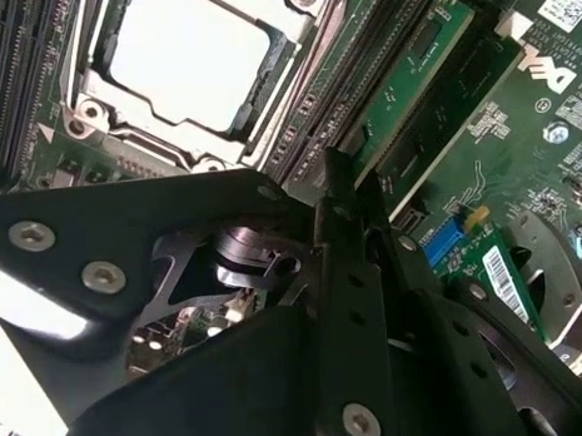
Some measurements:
What is the distance between the camera and pixel (565, 163)? Tell me briefly.
In this image, the depth of pixel (565, 163) is roughly 17.6 cm.
What is the distance between the camera and pixel (477, 13)? Tell me briefly.
In this image, the depth of pixel (477, 13) is roughly 14.0 cm.
What is the distance between the camera and pixel (383, 127)? Tell me briefly.
In this image, the depth of pixel (383, 127) is roughly 14.8 cm.
What is the distance between the camera and pixel (342, 176)? Tell me briefly.
In this image, the depth of pixel (342, 176) is roughly 14.6 cm.
What is the distance between the camera and pixel (562, 242)? Tell me briefly.
In this image, the depth of pixel (562, 242) is roughly 14.6 cm.
